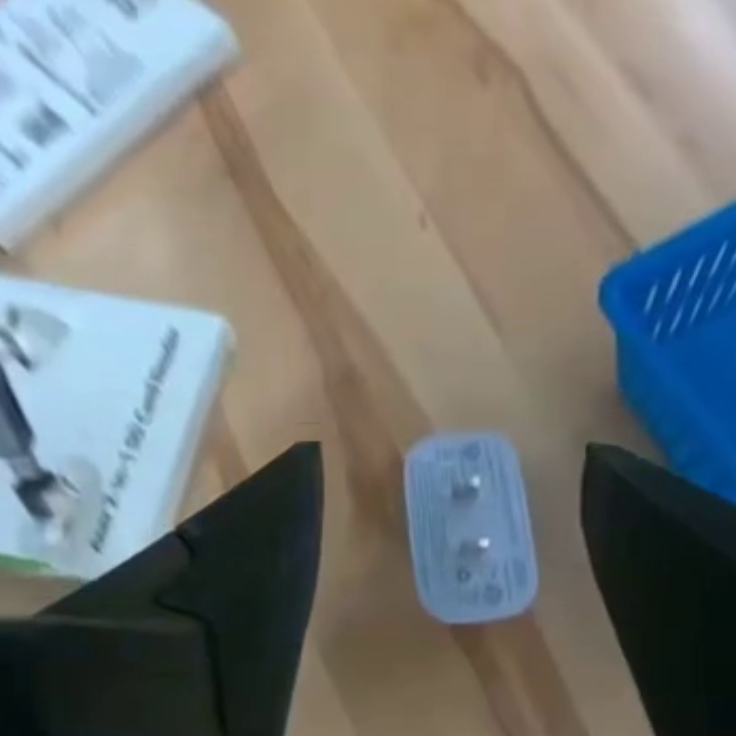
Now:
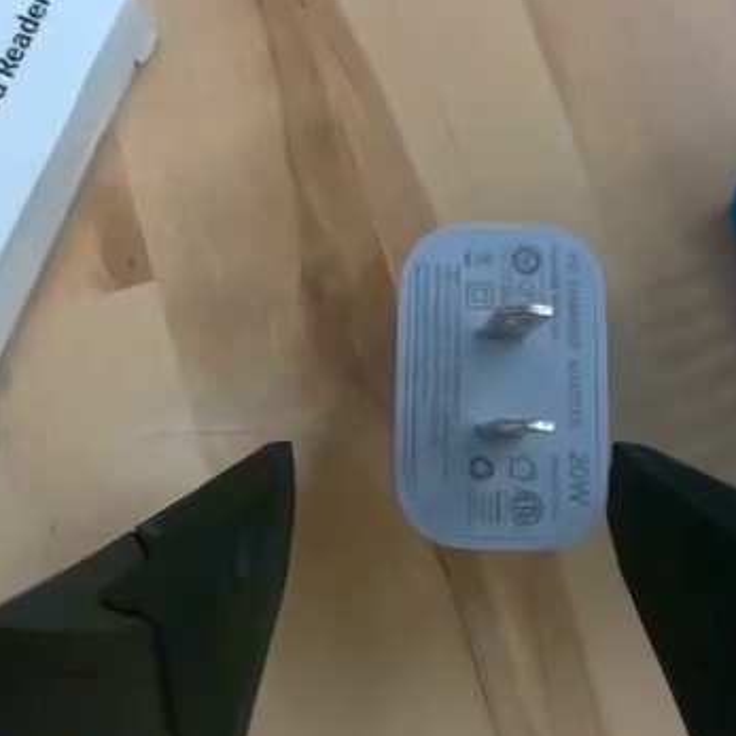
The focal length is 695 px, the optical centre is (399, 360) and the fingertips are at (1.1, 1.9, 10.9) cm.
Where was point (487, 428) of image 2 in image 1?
[465, 548]
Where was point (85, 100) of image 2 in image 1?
[204, 386]
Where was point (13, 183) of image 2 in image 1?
[168, 445]
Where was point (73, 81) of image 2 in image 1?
[197, 376]
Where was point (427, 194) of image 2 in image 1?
[420, 405]
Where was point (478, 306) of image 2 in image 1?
[448, 481]
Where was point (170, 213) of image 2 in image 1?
[259, 444]
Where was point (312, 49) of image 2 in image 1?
[335, 326]
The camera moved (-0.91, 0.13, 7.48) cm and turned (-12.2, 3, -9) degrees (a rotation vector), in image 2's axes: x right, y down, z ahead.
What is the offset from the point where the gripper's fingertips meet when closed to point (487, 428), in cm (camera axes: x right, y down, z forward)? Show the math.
Same point in image 1: (465, 548)
Lens distortion: small
Corrected for the turn = (465, 548) rotated by (12.2, -3, 9) degrees = (409, 401)
Parallax in x = 409 - 487 = -78 px
Pixels from centre = 409 - 399 = 10 px
Depth = (focal length * move right - pixels from centre * move ahead) / parallax = (695 * (-0.91) - 10 * 7.48) / (-78) = (-632.45 - 74.8) / (-78) = -707.25 / (-78) = 9.1 cm
Right of the camera = (x - centre x) * depth / focal length = (487 - 399) * 9.1 / 695 = 1.2 cm
Down from the camera = (y - centre y) * depth / focal length = (428 - 360) * 9.1 / 695 = 0.9 cm
From the fingertips = (right, down, depth) - fingertips = (1.2, 0.9, 9.1) - (1.1, 1.9, 10.9) = (0.1, -1.0, -1.8) cm
If I closed now, would that point be between the fingertips? maybe
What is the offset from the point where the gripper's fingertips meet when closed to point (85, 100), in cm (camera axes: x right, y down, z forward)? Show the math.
Same point in image 1: (204, 386)
Lens distortion: small
Corrected for the turn = (204, 386) rotated by (12.2, -3, 9) degrees = (170, 201)
Parallax in y = 201 - 100 = 101 px
Pixels from centre = 201 - 360 = -159 px
Depth = (focal length * move down - pixels from centre * move ahead) / parallax = (695 * 0.13 - (-159) * 7.48) / 101 = (90.35 - (-1189.32)) / 101 = 1279.67 / 101 = 12.7 cm
Right of the camera = (x - centre x) * depth / focal length = (85 - 399) * 12.7 / 695 = -5.7 cm
Down from the camera = (y - centre y) * depth / focal length = (100 - 360) * 12.7 / 695 = -4.8 cm
From the fingertips = (right, down, depth) - fingertips = (-5.7, -4.8, 12.7) - (1.1, 1.9, 10.9) = (-6.8, -6.7, 1.8) cm
If I closed now, would that point be between the fingertips? no
